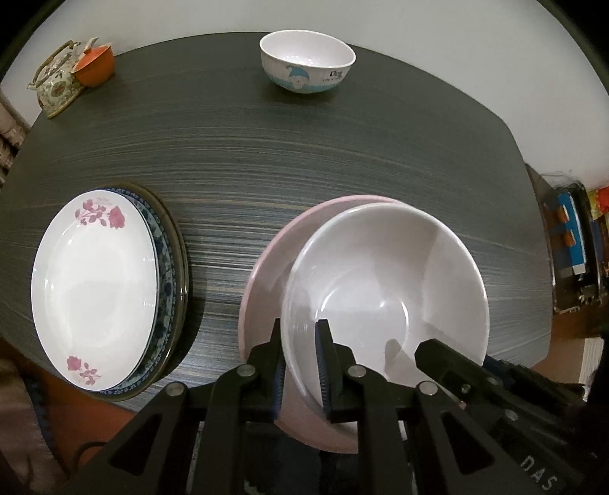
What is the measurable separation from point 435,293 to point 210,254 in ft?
0.565

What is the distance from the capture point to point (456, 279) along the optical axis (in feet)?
0.403

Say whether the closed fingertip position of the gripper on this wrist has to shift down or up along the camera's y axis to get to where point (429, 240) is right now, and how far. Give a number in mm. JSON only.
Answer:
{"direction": "up", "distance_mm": 47}

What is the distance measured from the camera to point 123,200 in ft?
0.456

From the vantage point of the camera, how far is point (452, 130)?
274mm

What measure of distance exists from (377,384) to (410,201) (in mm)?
209

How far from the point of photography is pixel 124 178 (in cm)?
18.3

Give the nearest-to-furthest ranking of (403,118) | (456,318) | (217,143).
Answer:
(456,318), (217,143), (403,118)

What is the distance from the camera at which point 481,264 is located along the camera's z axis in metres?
0.228

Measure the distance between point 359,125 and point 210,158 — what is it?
0.565 ft

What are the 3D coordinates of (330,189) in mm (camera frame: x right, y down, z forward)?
(27, -67, 212)

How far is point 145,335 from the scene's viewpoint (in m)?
0.130

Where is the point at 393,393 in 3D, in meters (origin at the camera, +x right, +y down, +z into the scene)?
(0.032, 0.047, 0.068)

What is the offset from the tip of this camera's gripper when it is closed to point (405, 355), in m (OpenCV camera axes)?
(0.071, 0.030, 0.009)

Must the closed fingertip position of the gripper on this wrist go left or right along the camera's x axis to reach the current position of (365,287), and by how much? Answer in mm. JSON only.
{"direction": "right", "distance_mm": 41}

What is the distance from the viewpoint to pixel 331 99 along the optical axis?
24.0 centimetres

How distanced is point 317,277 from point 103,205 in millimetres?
187

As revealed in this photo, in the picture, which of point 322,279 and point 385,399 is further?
point 322,279

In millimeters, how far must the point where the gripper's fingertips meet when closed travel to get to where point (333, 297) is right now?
26

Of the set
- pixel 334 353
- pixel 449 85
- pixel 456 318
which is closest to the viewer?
pixel 334 353

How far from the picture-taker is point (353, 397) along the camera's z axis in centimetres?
6.8

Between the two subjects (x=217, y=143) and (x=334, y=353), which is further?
(x=217, y=143)

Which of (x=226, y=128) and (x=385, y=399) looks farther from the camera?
(x=226, y=128)

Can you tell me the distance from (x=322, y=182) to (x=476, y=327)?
0.581 feet

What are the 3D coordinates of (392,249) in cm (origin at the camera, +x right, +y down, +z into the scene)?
(5.5, -0.7, 13.5)

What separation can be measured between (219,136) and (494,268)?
0.366m

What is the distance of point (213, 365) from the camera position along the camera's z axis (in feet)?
0.545
